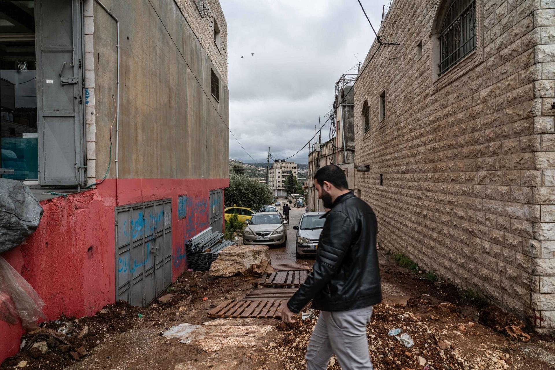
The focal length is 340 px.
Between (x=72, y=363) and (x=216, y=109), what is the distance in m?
12.1

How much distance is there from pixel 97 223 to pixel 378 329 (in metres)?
4.13

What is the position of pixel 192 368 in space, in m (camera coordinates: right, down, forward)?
(-0.92, 1.99, 3.63)

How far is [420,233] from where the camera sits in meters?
8.20

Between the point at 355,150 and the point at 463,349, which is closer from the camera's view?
the point at 463,349

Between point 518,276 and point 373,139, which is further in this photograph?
point 373,139

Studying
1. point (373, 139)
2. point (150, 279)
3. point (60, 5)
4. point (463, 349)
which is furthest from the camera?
point (373, 139)

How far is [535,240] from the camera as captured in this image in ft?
13.5

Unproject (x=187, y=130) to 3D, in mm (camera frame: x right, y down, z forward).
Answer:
(-2660, -1592, 9875)

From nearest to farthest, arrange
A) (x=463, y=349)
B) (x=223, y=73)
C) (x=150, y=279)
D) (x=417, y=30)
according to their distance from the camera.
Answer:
(x=463, y=349), (x=150, y=279), (x=417, y=30), (x=223, y=73)

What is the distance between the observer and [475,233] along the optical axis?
549cm

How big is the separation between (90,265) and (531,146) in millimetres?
6043

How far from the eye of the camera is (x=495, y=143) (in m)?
4.95

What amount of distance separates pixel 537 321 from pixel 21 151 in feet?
24.5

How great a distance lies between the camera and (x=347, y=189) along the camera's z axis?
2932mm

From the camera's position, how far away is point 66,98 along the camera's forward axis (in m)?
4.80

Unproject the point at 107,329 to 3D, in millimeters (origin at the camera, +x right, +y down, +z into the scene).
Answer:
(-2354, 2003, 4648)

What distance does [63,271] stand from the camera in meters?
4.25

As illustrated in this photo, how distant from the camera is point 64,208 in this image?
425 centimetres

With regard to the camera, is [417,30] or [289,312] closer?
[289,312]

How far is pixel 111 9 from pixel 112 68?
0.97m

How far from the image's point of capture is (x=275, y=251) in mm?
14461

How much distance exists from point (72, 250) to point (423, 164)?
7.18m
